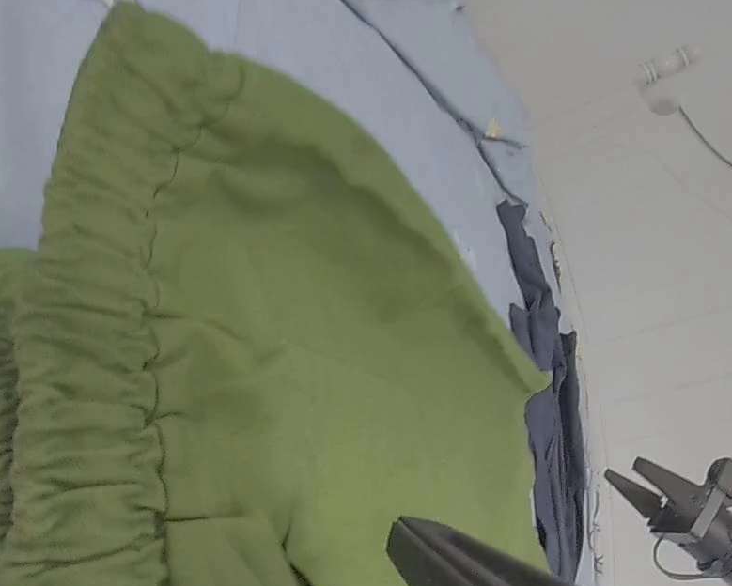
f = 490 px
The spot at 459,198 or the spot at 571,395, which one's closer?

the spot at 459,198

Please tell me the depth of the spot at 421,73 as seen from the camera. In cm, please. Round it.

59 cm

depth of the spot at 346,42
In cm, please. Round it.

40 cm

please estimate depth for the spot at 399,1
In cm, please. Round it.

53 cm

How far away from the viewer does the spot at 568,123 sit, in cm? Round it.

134 cm

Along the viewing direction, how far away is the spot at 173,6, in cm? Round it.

20 cm

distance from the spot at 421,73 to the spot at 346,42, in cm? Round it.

21 cm

